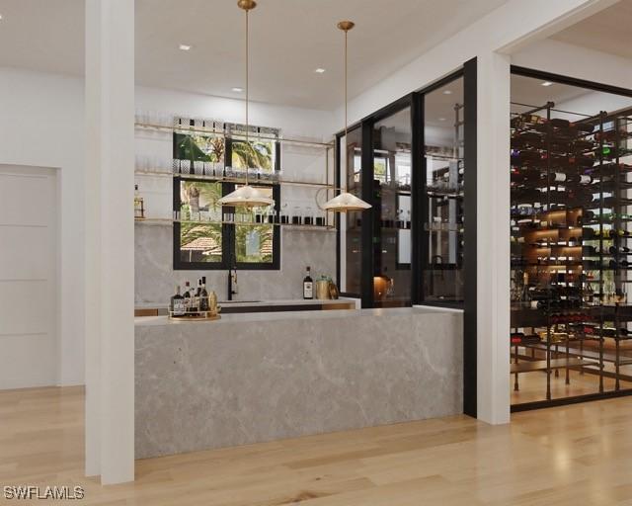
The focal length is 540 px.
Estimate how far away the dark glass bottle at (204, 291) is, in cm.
381.8
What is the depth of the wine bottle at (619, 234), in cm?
509.0
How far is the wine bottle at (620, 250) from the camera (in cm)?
509.0
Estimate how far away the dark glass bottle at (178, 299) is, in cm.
375.6
